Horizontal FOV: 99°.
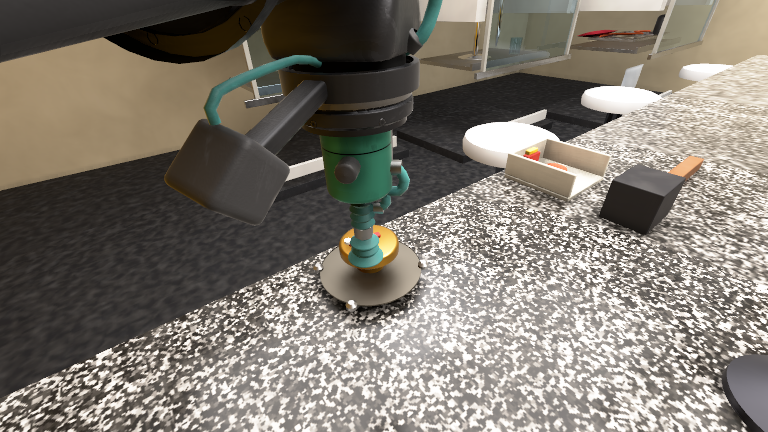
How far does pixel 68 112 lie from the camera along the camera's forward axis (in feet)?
8.480

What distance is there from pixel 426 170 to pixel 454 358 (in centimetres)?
234.6

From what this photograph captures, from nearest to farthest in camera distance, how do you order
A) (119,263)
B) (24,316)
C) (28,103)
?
(24,316) < (119,263) < (28,103)

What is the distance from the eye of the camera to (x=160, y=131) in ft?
9.838

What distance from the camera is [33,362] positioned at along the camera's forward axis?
127.1 cm

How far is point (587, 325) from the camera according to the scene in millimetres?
331

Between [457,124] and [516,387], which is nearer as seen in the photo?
[516,387]

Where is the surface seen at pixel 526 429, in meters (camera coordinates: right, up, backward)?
(0.109, -0.164, -0.253)

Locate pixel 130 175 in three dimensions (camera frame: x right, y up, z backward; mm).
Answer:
(-2064, 330, -2691)

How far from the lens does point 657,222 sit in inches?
18.17

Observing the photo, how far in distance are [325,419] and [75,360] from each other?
5.158 feet

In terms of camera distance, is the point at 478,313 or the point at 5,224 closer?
the point at 478,313

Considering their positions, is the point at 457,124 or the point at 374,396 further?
the point at 457,124

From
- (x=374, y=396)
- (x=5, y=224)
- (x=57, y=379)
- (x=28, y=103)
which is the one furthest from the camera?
(x=28, y=103)

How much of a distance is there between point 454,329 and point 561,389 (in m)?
0.101

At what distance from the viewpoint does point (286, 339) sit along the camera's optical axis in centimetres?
32.9

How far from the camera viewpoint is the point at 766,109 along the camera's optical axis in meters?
0.892

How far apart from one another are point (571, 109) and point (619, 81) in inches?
72.73

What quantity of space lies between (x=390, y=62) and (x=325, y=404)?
0.864 ft

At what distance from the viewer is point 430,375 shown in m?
0.292

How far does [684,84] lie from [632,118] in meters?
4.725

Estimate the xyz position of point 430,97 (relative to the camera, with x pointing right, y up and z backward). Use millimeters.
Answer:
(635, 1617, -4510)

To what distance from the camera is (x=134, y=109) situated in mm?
2821
